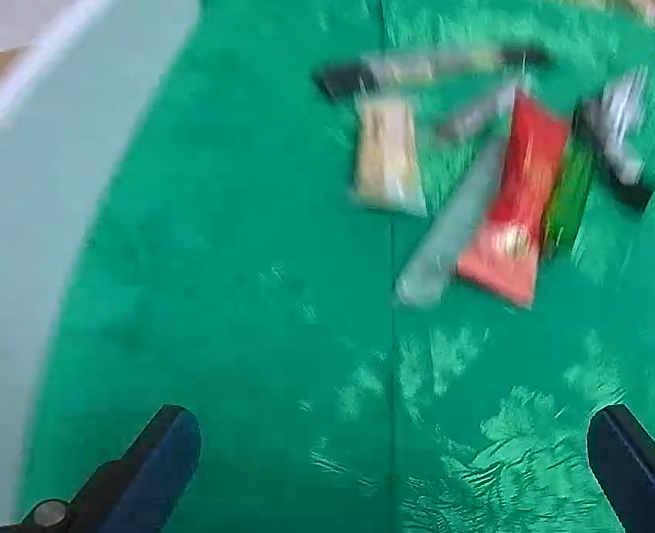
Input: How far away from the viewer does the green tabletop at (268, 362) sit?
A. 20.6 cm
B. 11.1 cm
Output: A. 20.6 cm
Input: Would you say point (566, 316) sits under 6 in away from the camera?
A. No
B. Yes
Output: A. No
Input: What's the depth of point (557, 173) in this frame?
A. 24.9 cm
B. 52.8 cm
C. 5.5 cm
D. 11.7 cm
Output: A. 24.9 cm
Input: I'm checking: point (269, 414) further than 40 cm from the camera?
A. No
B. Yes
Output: A. No
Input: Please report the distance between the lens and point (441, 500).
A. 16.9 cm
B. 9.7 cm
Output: A. 16.9 cm
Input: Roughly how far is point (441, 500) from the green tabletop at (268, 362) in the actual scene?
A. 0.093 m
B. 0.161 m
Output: A. 0.093 m
